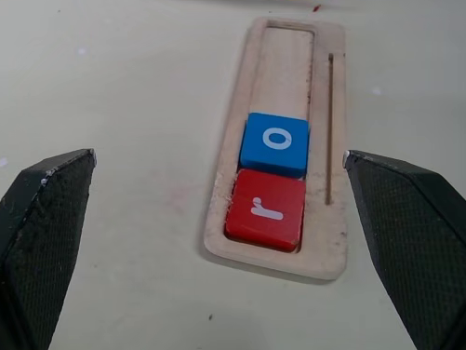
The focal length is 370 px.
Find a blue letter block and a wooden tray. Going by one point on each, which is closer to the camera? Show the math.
Blue letter block: at (274, 146), depth ≈ 17.9 cm
Wooden tray: at (293, 74), depth ≈ 22.0 cm
Comparison: 17.9 < 22.0
Answer: blue letter block
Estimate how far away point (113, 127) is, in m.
0.202
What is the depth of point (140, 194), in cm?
17.6
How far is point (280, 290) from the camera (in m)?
0.146
